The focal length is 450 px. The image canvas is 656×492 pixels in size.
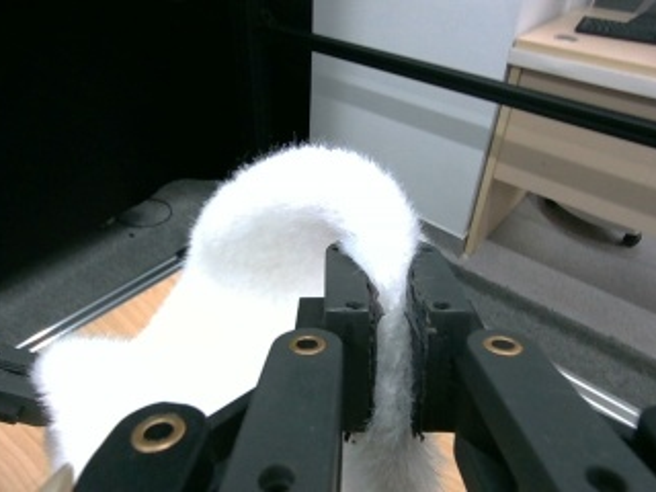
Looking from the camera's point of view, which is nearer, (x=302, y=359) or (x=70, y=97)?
(x=302, y=359)

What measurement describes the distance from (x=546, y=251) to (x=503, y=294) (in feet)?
1.02

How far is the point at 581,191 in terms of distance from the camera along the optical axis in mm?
1217

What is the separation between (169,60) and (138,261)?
698 mm

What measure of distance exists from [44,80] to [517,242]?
159.4 centimetres

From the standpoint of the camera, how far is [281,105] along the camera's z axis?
1442 millimetres

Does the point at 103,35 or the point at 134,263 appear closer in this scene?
the point at 103,35

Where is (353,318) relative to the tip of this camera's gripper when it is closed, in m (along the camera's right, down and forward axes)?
(-0.008, 0.006, -0.033)

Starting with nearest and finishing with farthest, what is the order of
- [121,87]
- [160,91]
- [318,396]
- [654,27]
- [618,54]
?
[318,396] < [618,54] < [654,27] < [121,87] < [160,91]

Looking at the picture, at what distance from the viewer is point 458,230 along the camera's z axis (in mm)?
1529

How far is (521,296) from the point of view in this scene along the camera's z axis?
1403 millimetres

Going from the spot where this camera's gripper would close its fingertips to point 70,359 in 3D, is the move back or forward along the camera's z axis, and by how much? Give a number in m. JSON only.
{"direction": "forward", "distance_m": 0.094}

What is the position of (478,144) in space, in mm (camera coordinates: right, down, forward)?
(454, -305, 1326)

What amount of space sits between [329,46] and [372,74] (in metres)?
0.33

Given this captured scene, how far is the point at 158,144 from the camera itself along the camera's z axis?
1.65 m

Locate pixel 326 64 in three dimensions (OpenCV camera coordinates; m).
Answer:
(-0.002, -0.631, 1.548)

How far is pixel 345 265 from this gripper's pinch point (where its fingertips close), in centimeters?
1.5

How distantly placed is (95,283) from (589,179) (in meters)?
1.56

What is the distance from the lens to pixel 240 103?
1.41m

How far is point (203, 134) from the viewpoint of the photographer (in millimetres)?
1768

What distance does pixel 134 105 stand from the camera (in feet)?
4.90

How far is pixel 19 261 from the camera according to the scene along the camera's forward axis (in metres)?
1.46

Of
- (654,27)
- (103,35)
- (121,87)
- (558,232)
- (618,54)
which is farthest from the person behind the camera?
(558,232)

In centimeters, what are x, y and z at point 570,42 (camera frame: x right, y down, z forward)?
(61.3, -51.5, 109.7)

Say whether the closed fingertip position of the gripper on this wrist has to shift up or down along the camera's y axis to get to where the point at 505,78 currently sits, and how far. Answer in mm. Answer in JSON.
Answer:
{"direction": "up", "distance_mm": 456}

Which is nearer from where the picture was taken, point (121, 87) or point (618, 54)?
point (618, 54)

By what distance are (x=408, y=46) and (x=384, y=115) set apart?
0.24 meters
